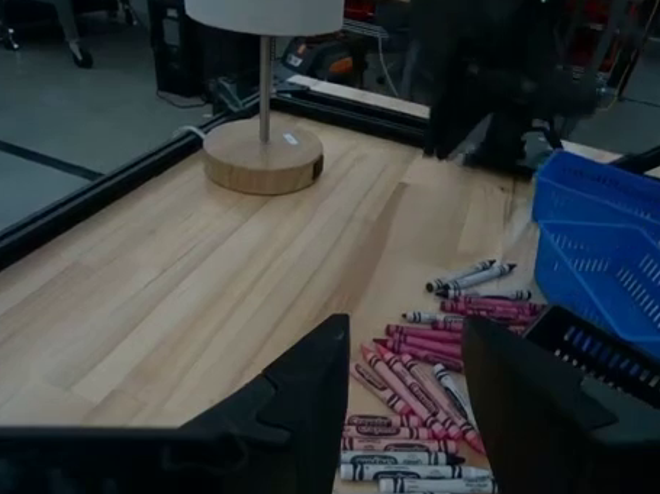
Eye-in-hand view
What's the horizontal offset of the white crayon at (482, 486) from the tool tip in this view? Answer in centimeters. Leave out the unit. Positive means right. -> +6.0
Would the hand remain short of the white crayon at (482, 486) following a 21 cm forward move along its axis? -> No
In the wrist-mounted camera's picture, how far above or below the tool's aim does the white crayon at (482, 486) appear? Answer in centimeters. Leave out the unit. Use signs: + is up. -> -17.3
